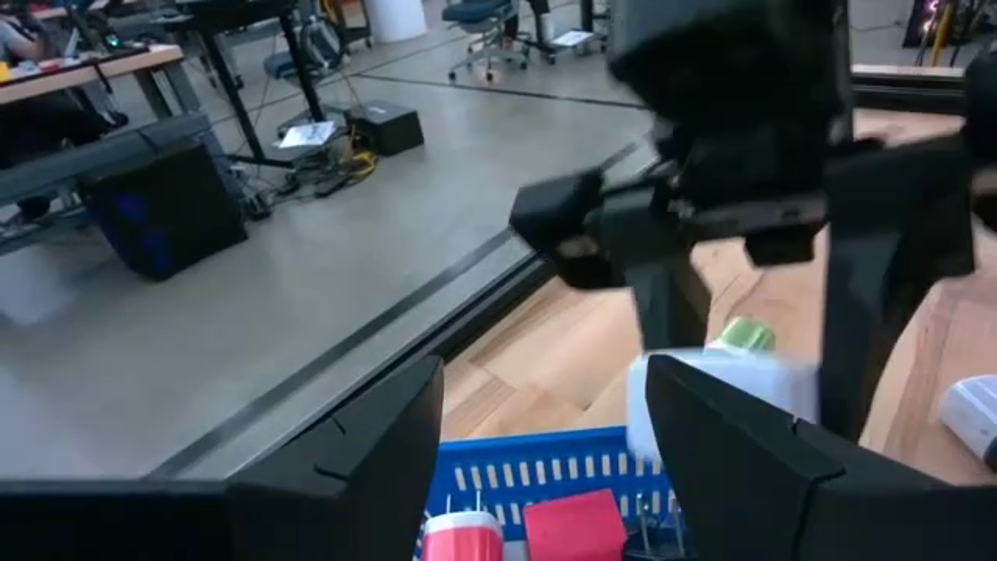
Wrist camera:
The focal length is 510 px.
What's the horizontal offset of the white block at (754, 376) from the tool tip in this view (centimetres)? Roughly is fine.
5 cm to the right

